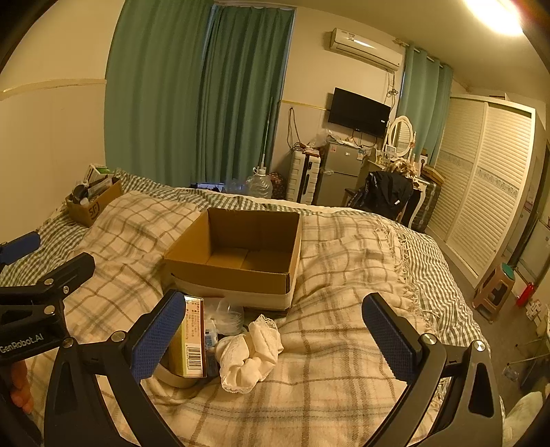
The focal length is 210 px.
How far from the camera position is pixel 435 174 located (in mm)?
2031

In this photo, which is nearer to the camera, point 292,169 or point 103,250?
point 103,250

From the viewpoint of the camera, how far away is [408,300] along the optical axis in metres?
0.335

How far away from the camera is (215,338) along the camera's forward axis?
243 mm

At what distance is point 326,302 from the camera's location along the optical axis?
336 millimetres

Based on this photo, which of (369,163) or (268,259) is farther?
(369,163)

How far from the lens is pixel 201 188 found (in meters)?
2.331

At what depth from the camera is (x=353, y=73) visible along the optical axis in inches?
72.18

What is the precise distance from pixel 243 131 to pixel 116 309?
2379 millimetres

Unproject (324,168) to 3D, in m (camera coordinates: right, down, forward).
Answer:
(0.510, -0.636, 2.060)

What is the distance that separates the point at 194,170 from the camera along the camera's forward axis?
7.815ft

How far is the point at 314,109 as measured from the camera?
2.100m

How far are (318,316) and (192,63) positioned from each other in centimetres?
233.3

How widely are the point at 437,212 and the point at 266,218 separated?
2763mm

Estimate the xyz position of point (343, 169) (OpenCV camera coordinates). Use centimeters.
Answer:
(71.7, -64.2, 206.2)

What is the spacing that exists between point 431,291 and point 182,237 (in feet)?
2.033

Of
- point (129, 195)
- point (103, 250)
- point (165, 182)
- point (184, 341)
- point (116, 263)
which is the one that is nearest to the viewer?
point (184, 341)

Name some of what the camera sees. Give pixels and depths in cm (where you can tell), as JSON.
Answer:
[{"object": "yellow-brown carton", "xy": [193, 340], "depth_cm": 21.4}, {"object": "cream lace cloth", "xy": [253, 351]}, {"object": "clear plastic bag", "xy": [225, 315]}, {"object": "stool", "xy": [495, 292]}]
